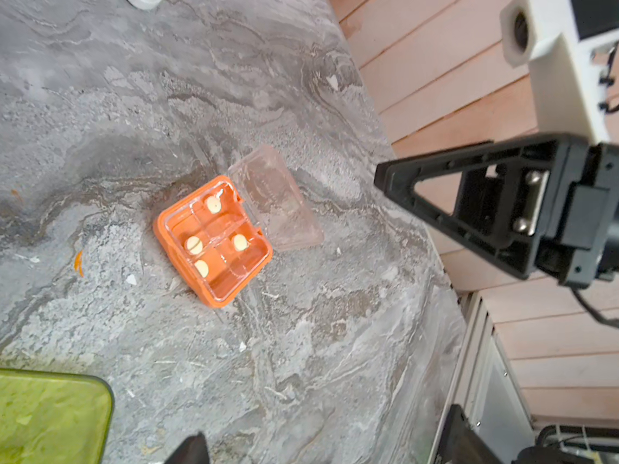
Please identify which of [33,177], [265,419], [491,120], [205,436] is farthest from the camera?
[491,120]

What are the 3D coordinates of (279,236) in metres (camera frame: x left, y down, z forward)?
(0.024, 0.004, 0.311)

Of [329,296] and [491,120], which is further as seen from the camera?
[491,120]

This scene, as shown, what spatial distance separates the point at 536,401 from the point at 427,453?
400 mm

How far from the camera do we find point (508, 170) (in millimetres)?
174

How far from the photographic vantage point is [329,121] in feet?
1.322

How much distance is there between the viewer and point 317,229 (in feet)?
1.144

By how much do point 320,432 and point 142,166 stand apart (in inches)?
9.04

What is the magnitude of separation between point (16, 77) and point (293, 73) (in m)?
0.234

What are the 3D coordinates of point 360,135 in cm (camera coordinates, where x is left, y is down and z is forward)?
(-6.3, -10.9, 44.5)

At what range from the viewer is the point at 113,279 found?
0.211 metres

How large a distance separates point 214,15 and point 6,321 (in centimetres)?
25.7

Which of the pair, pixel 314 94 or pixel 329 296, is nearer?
pixel 329 296

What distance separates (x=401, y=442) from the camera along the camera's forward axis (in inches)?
14.50

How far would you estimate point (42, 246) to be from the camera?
0.628 ft

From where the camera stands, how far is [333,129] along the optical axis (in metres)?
0.406

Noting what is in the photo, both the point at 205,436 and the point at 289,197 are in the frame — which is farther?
the point at 289,197

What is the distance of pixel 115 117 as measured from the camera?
0.234 metres

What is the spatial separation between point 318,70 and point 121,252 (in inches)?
11.34

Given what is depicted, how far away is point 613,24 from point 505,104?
34.7 centimetres

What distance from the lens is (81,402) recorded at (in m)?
0.186

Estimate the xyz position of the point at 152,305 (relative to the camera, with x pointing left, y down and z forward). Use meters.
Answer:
(0.093, 0.041, 0.224)

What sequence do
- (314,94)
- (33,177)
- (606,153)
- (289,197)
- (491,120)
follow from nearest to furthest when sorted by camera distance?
(606,153), (33,177), (289,197), (314,94), (491,120)
